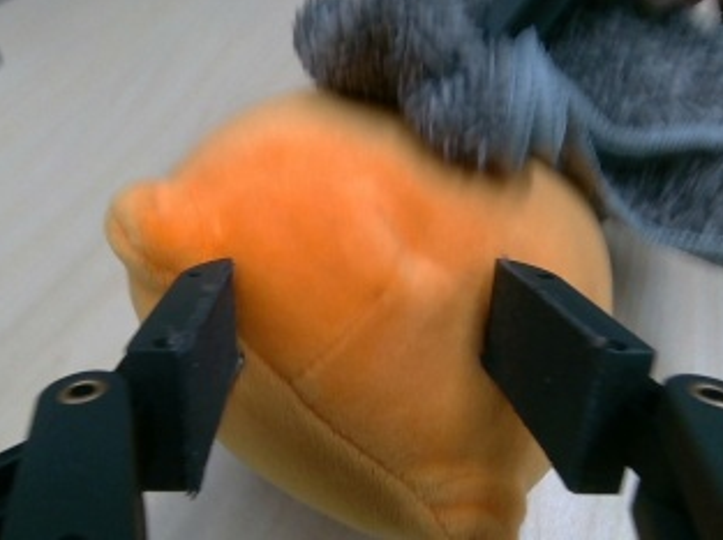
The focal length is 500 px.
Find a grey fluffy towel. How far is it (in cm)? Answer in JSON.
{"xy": [654, 102], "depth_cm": 13.7}
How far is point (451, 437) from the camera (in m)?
0.091
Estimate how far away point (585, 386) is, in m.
0.069
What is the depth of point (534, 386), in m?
0.081
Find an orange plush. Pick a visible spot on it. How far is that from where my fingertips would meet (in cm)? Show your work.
Where the fingertips would meet: at (364, 292), depth ≈ 11.2 cm
Orange plush: at (363, 231), depth ≈ 10.6 cm
Forward = object depth − fingertip depth = 10.6 − 11.2 = -0.6 cm
Right of the fingertips ≈ -0.1 cm
Down from the fingertips ≈ -1.3 cm
Total distance = √(forward² + right² + down²) = √((-0.6)² + (-0.1)² + (-1.3)²) = 1.4 cm
